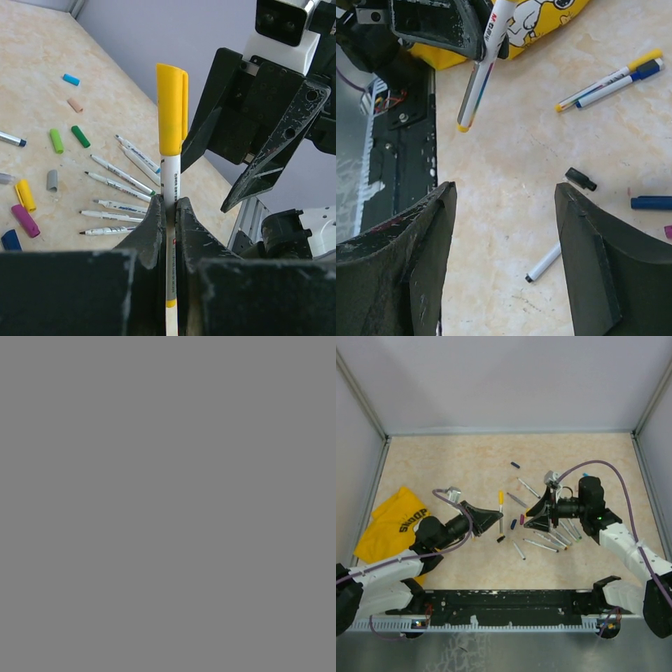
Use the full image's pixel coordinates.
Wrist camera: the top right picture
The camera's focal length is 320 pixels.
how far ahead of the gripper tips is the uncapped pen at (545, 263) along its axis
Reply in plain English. Close to 31 millimetres.
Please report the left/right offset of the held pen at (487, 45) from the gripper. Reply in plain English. Around 10 millimetres left.
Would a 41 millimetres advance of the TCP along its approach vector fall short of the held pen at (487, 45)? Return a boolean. true
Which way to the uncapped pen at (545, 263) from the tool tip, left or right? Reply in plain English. Going by the photo, right.
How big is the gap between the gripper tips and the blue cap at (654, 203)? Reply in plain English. About 201 millimetres from the blue cap at (654, 203).
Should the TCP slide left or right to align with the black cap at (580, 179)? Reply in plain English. Right for the black cap at (580, 179).
